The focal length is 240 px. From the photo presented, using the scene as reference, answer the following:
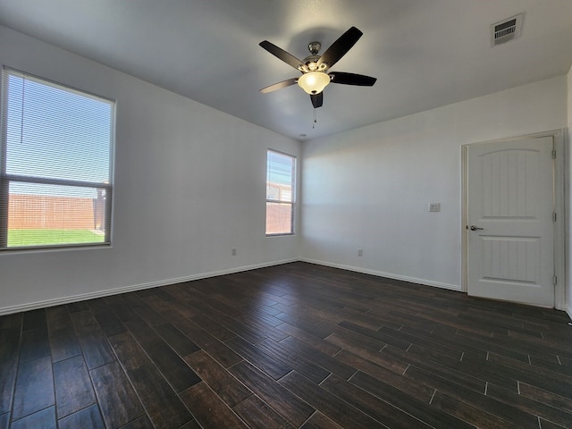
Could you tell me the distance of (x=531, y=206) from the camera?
9.64ft

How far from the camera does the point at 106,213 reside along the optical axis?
116 inches

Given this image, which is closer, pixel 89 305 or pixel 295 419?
pixel 295 419

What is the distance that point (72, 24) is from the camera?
7.27 ft

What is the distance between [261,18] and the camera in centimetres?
203

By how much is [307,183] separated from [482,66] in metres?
3.36

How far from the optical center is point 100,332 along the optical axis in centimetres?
205

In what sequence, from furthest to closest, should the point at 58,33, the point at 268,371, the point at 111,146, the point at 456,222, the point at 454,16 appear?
the point at 456,222 → the point at 111,146 → the point at 58,33 → the point at 454,16 → the point at 268,371

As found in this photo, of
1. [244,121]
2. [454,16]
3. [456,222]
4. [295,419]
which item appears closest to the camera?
[295,419]

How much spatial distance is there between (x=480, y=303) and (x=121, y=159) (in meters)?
4.85

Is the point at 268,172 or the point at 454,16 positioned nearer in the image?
the point at 454,16

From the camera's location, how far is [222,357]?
5.73 feet

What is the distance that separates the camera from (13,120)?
2365 millimetres

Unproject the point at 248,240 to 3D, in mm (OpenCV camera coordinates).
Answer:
(-699, 497, 4477)

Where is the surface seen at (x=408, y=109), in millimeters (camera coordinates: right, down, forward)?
(1929, -1649, 3729)

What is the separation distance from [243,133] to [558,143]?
14.2 ft

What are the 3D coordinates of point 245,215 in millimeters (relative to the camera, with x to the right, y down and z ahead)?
(-757, 25, 4418)

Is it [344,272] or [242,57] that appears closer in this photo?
[242,57]

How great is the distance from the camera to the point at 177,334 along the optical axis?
204 centimetres

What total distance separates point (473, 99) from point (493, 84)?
0.37 m

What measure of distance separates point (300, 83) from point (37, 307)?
140 inches

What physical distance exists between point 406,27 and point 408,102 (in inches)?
62.2

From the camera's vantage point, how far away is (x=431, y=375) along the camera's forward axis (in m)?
1.58
